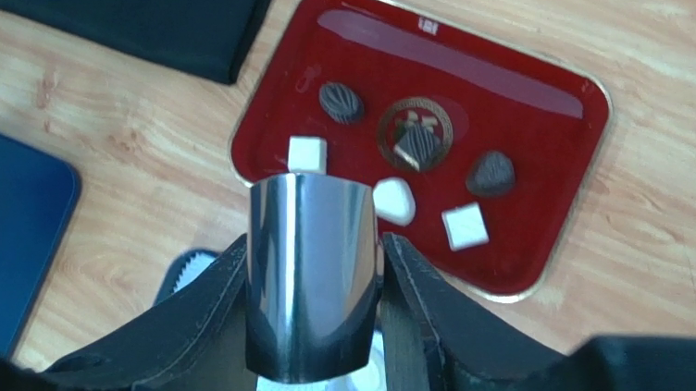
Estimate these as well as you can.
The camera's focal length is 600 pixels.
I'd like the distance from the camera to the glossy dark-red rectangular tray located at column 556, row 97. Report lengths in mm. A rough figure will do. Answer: 428 millimetres.
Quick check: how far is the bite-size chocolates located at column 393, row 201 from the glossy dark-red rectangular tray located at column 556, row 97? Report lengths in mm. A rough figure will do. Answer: 138 millimetres.
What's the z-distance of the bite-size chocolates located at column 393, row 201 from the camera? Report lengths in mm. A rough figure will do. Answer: 419 millimetres.
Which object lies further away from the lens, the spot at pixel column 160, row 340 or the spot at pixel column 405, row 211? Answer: The spot at pixel column 405, row 211.
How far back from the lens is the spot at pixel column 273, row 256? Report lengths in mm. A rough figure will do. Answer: 115 millimetres.
